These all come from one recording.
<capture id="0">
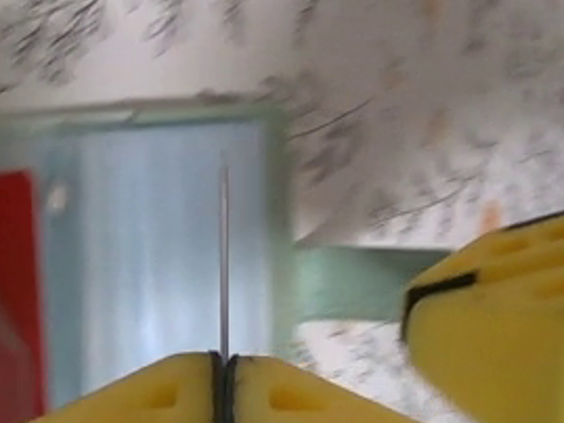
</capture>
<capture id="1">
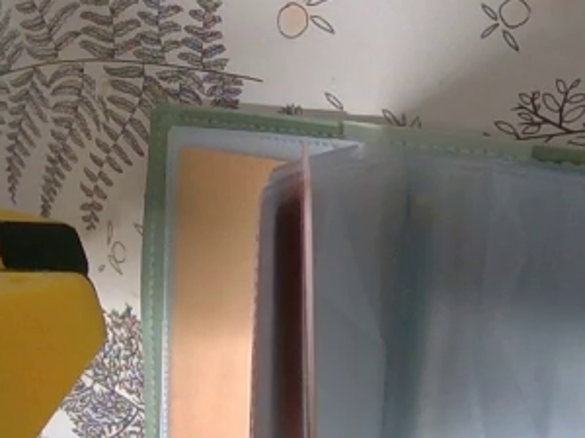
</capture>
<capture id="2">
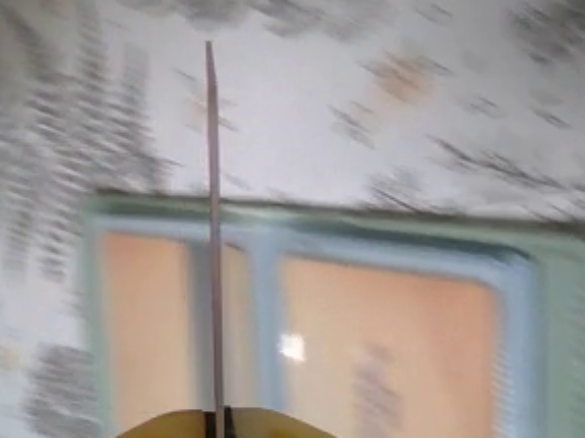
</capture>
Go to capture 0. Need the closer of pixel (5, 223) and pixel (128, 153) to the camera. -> pixel (5, 223)
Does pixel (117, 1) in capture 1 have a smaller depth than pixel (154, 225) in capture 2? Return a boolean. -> true
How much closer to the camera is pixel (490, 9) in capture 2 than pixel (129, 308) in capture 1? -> 49 mm
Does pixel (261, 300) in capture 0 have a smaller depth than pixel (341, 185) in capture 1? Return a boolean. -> false
